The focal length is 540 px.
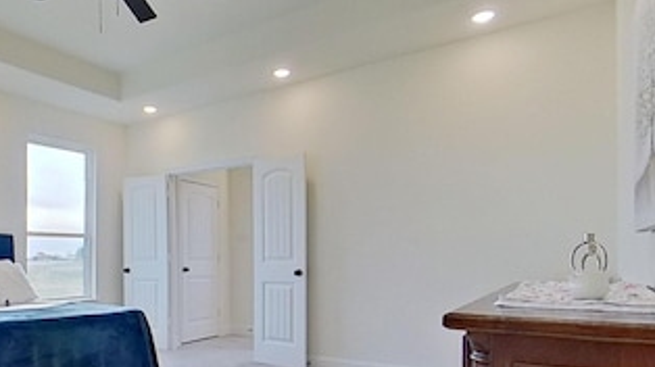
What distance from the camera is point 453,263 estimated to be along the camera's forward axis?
4.42m

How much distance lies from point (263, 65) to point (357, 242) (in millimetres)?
1756

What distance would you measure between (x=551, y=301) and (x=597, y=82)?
3.08m

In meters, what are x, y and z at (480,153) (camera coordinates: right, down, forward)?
(1.12, -0.20, 4.45)

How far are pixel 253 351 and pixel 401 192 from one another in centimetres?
225

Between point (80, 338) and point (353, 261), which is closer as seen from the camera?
point (80, 338)

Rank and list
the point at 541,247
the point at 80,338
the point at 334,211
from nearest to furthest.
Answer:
the point at 80,338, the point at 541,247, the point at 334,211

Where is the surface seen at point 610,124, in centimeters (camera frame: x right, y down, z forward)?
(184, -36, 407)

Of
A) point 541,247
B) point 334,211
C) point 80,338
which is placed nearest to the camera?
point 80,338

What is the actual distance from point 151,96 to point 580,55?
12.3 feet

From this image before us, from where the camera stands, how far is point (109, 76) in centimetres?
549

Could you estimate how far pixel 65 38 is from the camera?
186 inches

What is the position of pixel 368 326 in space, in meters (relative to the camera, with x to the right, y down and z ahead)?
(0.33, 1.26, 4.70)

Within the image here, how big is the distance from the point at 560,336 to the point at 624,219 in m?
2.60

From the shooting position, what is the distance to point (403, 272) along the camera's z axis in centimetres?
461

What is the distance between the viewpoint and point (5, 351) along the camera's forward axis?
8.73ft

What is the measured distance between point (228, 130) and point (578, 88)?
10.3 feet

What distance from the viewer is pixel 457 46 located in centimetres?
465

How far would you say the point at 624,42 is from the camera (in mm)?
3478

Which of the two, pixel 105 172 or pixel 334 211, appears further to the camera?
pixel 105 172

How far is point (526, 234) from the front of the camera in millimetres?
4219

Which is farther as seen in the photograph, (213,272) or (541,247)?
(213,272)

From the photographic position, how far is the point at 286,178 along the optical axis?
5.18 metres
